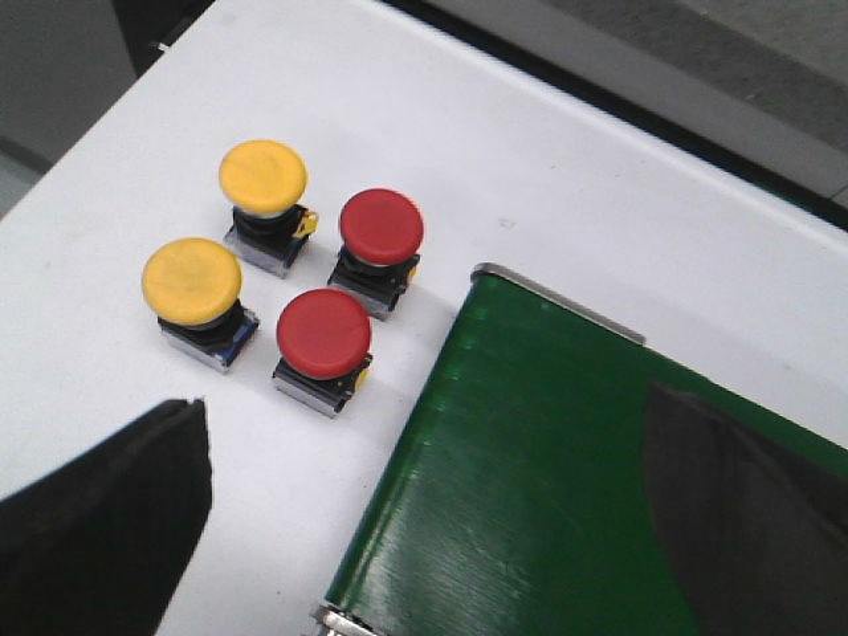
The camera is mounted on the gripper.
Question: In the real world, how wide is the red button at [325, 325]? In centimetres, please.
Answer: 3.7cm

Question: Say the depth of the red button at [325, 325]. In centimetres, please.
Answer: 26.1cm

